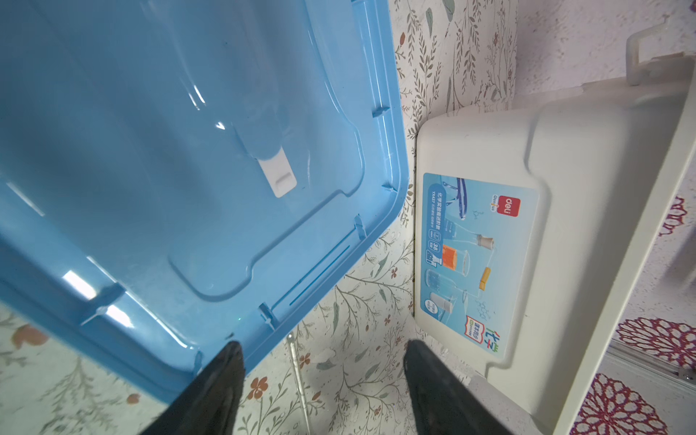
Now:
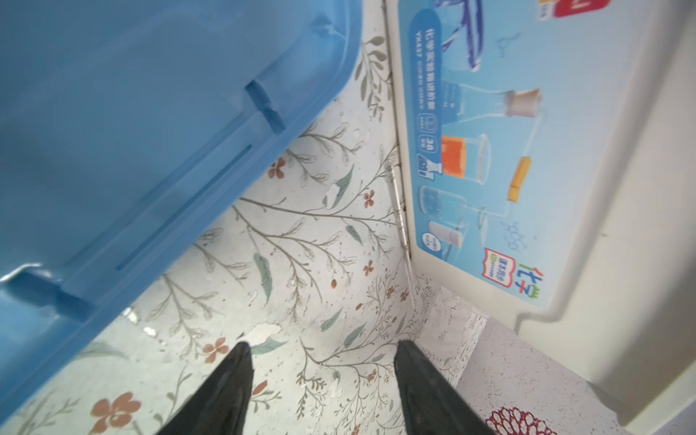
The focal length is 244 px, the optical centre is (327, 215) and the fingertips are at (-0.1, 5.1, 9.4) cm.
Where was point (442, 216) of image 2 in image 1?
[440, 291]
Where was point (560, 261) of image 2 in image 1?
[508, 329]
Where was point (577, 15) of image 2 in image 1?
[506, 215]
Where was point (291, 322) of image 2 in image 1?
[341, 350]
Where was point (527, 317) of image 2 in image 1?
[492, 365]
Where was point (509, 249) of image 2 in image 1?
[480, 317]
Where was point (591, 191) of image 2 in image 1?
[518, 292]
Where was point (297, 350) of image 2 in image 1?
[340, 373]
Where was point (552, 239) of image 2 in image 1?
[503, 315]
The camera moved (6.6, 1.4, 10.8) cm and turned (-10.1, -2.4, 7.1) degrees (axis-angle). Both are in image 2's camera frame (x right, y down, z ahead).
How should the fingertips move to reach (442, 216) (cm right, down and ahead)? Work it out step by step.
Match in image 1: (440, 291)
Lens distortion: small, but non-square pixels can throw off triangulation
Depth by eye ≈ 18.9 cm
Right of the camera = (x − centre x) × depth ÷ focal length = (442 − 327) × 18.9 ÷ 244 = 8.9 cm
Down from the camera = (y − centre y) × depth ÷ focal length = (216 − 215) × 18.9 ÷ 244 = 0.1 cm
Offset = (right, down, depth) − fingertips = (8.9, 0.1, 18.9) − (-0.1, 5.1, 9.4) = (9.0, -5.0, 9.5) cm
Would the fingertips close on that exact spot? no
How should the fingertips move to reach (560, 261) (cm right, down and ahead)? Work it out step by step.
Match in image 1: (508, 329)
Lens distortion: small
Corrected for the turn = (508, 329) rotated by (10.1, 2.4, -7.1) degrees = (523, 260)
Disparity in x = 523 − 560 = -37 px
Pixels from centre = 523 − 327 = 196 px
Depth = (focal length × move right − pixels from centre × move ahead) ÷ disparity = (244 × 6.6 − 196 × 10.8) ÷ (-37) = (1610.4 − 2116.8) ÷ (-37) = -506.4 ÷ (-37) = 13.7 cm
Right of the camera ≈ 13.2 cm
Down from the camera ≈ 2.5 cm
Offset = (right, down, depth) − fingertips = (13.2, 2.5, 13.7) − (-0.1, 5.1, 9.4) = (13.3, -2.6, 4.3) cm
Would the fingertips close on that exact spot? no
